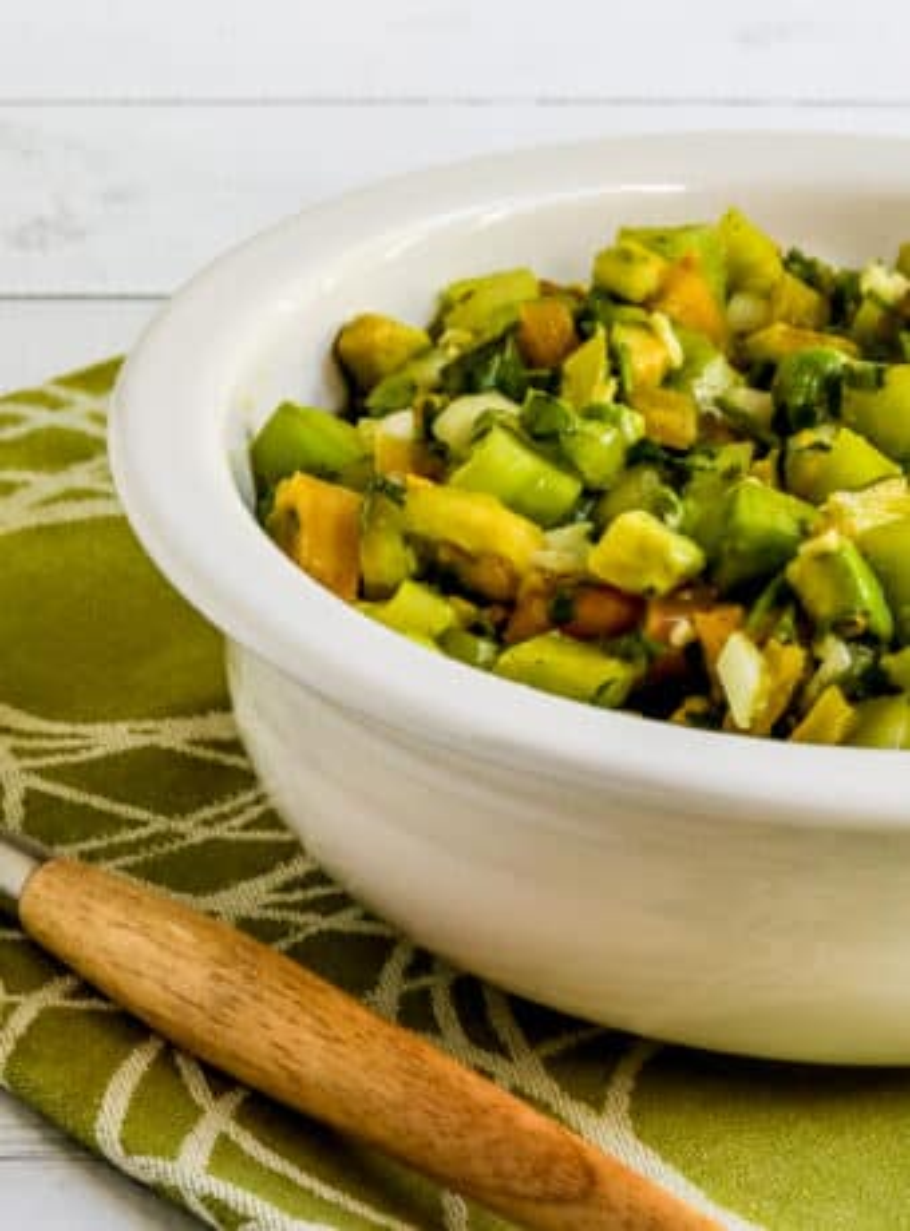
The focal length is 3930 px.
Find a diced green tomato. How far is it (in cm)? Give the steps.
Location: (568, 670)
Edges: (501, 654), (632, 683)
Size in pixels = sqrt((632 - 501)**2 + (683 - 654)**2) = 134 px
Real size ~ 2.0 cm
Distance from the camera = focal length * real size / size in pixels = 3930 * 2.0 / 134 = 58.7 cm
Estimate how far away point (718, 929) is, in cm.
55.5
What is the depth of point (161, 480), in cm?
59.8
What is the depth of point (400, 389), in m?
0.665
